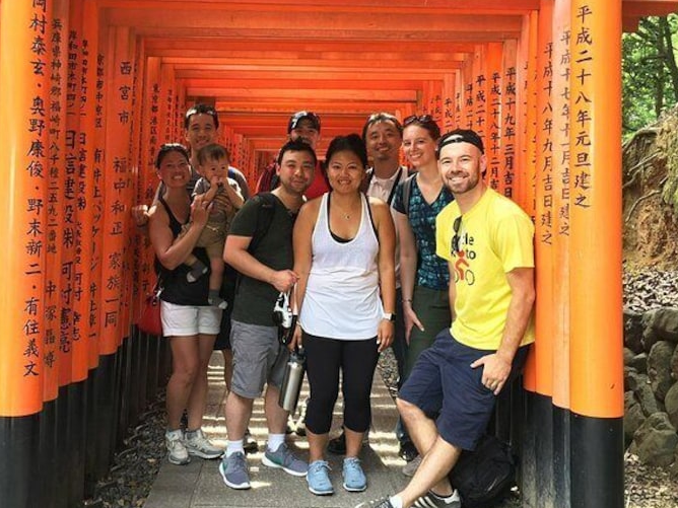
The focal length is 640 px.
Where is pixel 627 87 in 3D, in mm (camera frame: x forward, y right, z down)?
(13695, 6022, -3481)

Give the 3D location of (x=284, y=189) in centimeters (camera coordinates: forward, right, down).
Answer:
(384, -33, -39)

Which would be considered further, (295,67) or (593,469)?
(295,67)

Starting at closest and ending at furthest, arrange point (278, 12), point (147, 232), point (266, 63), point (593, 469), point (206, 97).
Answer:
point (593, 469)
point (278, 12)
point (147, 232)
point (266, 63)
point (206, 97)

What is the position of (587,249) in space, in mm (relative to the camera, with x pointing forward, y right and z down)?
(2907, 1099, -19)

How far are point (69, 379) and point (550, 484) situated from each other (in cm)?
253

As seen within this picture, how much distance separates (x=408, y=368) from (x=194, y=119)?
2.49 metres

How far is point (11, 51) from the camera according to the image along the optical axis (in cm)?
259

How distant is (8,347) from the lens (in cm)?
262

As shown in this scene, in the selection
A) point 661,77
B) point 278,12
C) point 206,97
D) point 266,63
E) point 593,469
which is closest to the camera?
point 593,469

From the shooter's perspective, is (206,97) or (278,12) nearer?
(278,12)

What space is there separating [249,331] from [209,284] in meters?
0.44

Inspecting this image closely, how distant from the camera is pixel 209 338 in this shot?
4021 mm

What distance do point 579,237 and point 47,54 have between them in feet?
8.07

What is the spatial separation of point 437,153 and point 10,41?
216 centimetres

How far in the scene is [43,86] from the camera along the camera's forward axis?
267 cm

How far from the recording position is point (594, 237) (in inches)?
114

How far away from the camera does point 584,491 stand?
9.73ft

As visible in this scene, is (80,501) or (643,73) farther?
(643,73)

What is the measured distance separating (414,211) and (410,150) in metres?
0.37

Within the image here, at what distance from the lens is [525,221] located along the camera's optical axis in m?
3.17

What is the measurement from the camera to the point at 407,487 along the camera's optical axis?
3411 mm

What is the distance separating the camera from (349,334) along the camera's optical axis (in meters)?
3.62
